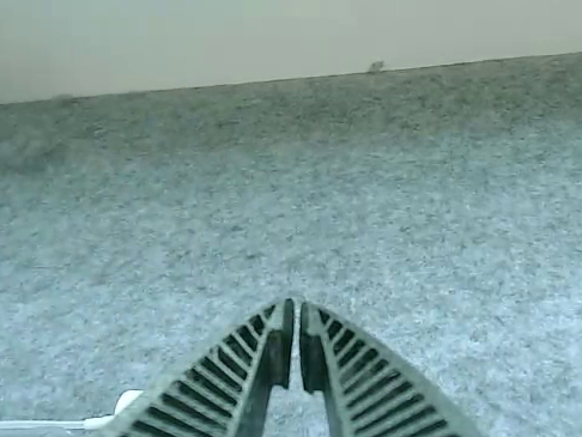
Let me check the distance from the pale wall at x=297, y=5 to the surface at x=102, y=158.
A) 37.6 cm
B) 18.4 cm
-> B) 18.4 cm
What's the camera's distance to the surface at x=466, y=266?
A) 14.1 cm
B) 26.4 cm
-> B) 26.4 cm
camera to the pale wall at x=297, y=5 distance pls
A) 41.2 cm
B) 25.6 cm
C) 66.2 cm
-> A) 41.2 cm
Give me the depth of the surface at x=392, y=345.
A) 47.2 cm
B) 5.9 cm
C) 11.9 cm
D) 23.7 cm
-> D) 23.7 cm
